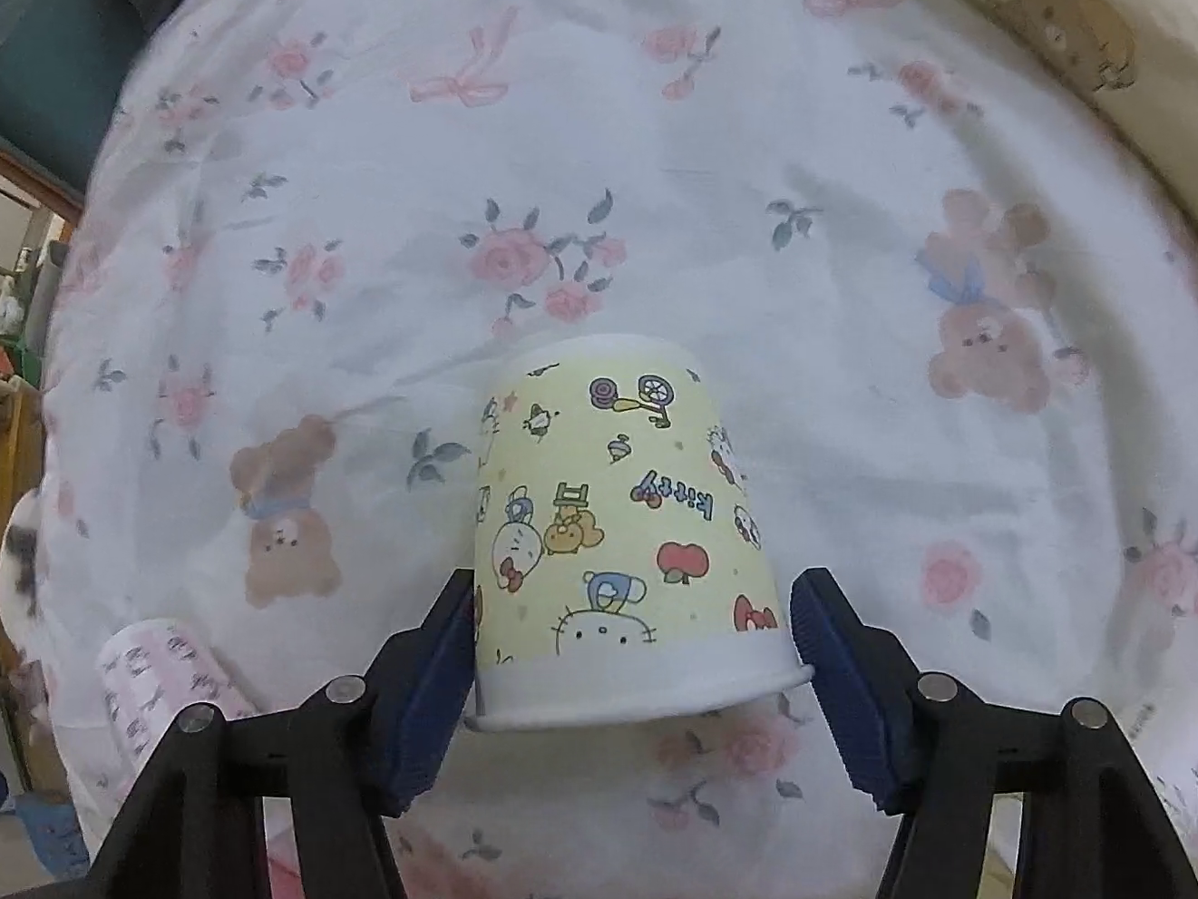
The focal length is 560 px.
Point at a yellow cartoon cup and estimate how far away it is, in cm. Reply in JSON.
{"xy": [619, 532], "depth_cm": 8.6}
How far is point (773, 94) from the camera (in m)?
0.168
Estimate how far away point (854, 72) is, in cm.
16.6
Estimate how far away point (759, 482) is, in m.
0.150
